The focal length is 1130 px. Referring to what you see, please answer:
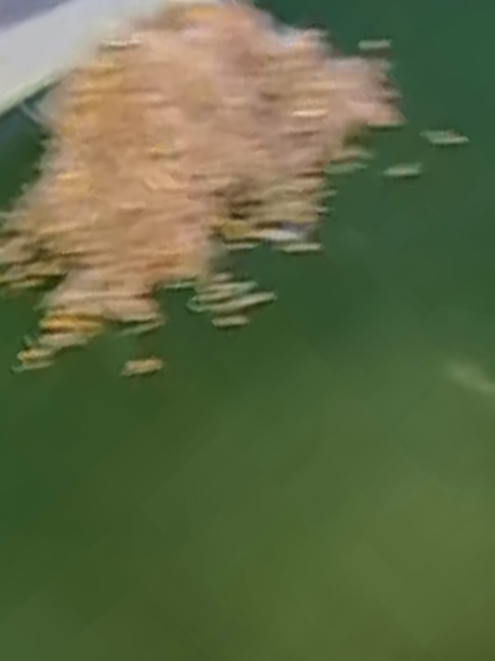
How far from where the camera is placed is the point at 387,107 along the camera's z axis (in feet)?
1.554

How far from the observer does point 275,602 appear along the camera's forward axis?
344mm

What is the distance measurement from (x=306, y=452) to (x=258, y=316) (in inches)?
2.30

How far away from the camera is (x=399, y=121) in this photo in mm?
473

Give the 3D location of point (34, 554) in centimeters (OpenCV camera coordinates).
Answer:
(-6.8, 7.2, 35.4)

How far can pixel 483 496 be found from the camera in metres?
0.369

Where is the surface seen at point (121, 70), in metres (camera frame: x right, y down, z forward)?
(-0.046, -0.093, 0.422)

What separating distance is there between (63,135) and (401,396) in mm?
155

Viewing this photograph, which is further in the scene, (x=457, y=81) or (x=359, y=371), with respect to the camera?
(x=457, y=81)

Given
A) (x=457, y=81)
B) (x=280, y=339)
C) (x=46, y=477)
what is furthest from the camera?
(x=457, y=81)

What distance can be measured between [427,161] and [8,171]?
0.164 meters

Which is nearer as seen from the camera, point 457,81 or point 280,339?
point 280,339

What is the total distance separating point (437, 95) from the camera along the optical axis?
1.623 ft

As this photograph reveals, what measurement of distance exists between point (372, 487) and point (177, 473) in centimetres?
6.4

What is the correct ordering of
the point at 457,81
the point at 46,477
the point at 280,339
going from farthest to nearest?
the point at 457,81, the point at 280,339, the point at 46,477

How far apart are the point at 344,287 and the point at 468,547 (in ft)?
0.369

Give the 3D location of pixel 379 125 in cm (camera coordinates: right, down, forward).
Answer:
(5.2, -8.0, 46.9)

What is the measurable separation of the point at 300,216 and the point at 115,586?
167 mm

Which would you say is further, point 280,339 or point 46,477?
point 280,339

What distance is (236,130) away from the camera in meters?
0.438

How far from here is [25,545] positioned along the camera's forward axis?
0.356 m

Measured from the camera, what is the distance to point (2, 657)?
0.334 meters

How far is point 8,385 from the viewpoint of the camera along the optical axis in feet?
1.286
